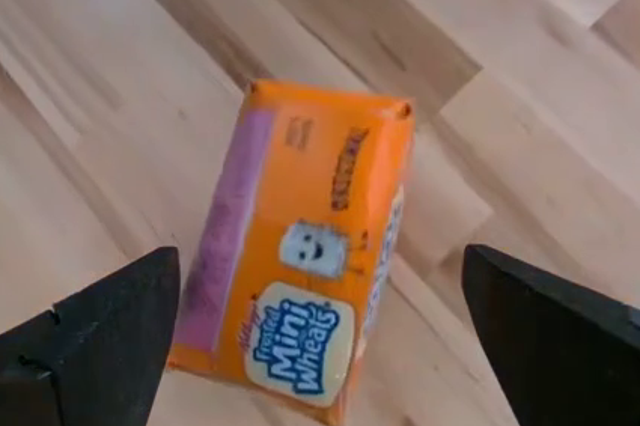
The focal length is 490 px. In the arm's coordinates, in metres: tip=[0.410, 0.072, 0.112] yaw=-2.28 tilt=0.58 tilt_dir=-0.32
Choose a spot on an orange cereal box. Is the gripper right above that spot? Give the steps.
Orange cereal box: at (289, 268)
Where the gripper would land: (328, 264)
Error right in the picture: about -0.007 m
Error up in the picture: about -0.002 m
Picture right, in the arm's axes = (cos(yaw), sin(yaw)) = (cos(-2.28), sin(-2.28)) = (-0.651, -0.759)
Picture up, in the arm's axes = (-sin(yaw), cos(yaw)) = (0.759, -0.651)
Move = error right * picture right + error up * picture up = -0.007 * (-0.651, -0.759) + (-0.002) * (0.759, -0.651) = (0.003, 0.007) m
Target = tip + move = (0.410, 0.072) + (0.003, 0.007) = (0.413, 0.079) m
Length of the move = sqrt(0.003^2 + 0.007^2) = 0.008 m
Lined up (within 0.02 m)? 0.008 < 0.02, so yes
